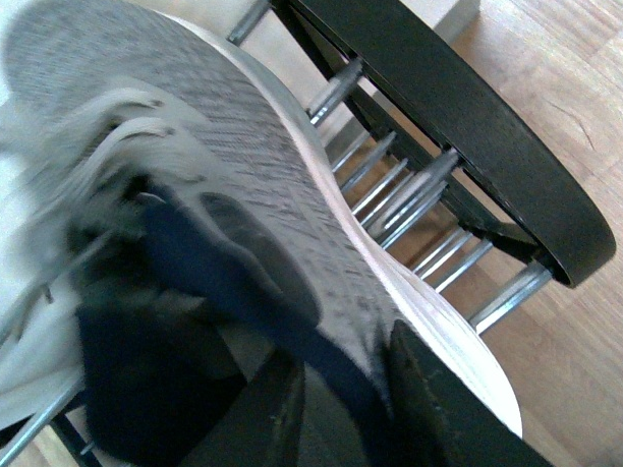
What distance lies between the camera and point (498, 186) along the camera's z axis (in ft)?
0.440

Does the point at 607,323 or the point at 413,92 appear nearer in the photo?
the point at 413,92

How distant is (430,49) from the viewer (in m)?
0.131

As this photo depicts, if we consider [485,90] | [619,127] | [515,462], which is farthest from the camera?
[619,127]

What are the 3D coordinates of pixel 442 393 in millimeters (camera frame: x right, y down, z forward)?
(23, 28, 71)

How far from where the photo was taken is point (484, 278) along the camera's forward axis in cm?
63.8

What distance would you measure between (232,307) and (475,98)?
0.101m

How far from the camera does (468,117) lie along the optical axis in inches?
5.17

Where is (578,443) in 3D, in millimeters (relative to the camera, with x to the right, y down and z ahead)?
(404, 317, 599)

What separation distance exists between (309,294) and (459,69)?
9.2 centimetres

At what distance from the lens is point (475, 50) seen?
0.642m

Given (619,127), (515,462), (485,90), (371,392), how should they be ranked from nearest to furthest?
(515,462)
(371,392)
(485,90)
(619,127)

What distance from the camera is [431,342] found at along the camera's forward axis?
92mm

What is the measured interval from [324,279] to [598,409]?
708 millimetres

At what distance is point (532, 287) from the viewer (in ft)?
0.499

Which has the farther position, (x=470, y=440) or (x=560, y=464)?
(x=560, y=464)

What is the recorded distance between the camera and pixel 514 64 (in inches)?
24.59

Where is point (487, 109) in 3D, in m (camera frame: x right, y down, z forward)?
(0.056, -0.039, 0.128)

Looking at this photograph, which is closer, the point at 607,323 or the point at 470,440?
the point at 470,440

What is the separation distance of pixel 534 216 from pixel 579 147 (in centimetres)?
58.3

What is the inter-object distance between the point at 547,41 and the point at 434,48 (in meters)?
0.620

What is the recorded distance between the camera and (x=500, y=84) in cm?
63.2

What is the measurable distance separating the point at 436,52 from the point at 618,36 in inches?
25.44
